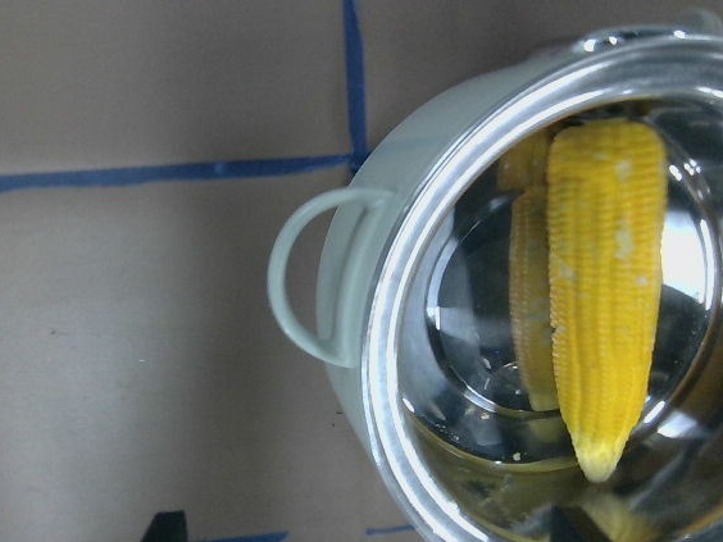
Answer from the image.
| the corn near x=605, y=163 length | 17.9cm |
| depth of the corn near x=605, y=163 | 25.8cm |
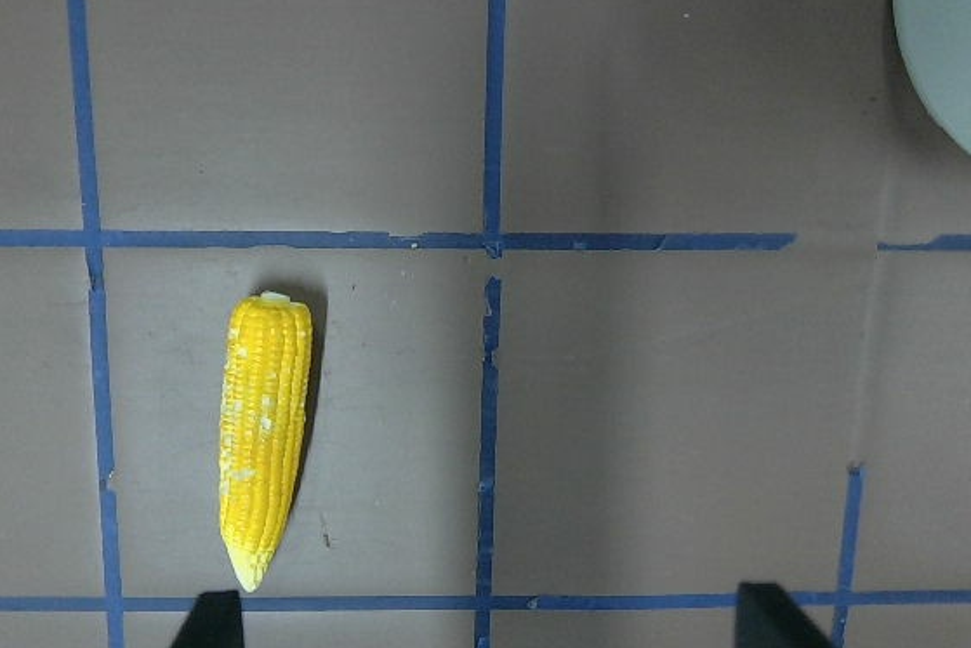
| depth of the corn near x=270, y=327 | 44.6cm |
